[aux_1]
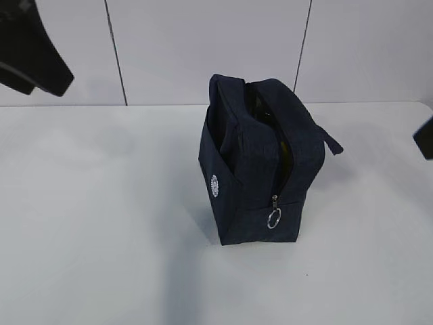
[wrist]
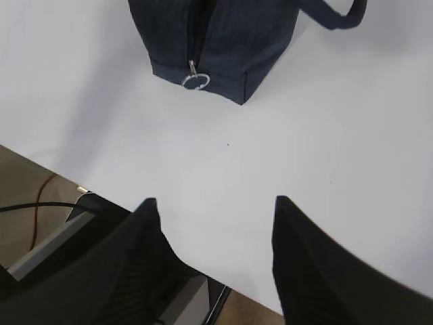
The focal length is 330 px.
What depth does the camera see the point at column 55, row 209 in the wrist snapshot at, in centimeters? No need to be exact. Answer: 132 cm.
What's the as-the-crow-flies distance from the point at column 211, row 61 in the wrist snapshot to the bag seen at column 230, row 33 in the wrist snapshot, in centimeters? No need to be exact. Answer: 5 cm.
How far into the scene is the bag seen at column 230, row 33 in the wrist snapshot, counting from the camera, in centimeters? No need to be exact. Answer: 25 cm.
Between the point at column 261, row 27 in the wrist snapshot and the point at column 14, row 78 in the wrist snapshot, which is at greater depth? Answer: The point at column 14, row 78 in the wrist snapshot.
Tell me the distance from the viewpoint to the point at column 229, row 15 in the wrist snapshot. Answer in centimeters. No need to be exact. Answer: 24 cm.
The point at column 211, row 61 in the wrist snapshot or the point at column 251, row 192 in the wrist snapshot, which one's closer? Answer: The point at column 211, row 61 in the wrist snapshot.
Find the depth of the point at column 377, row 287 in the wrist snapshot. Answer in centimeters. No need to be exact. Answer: 7 cm.
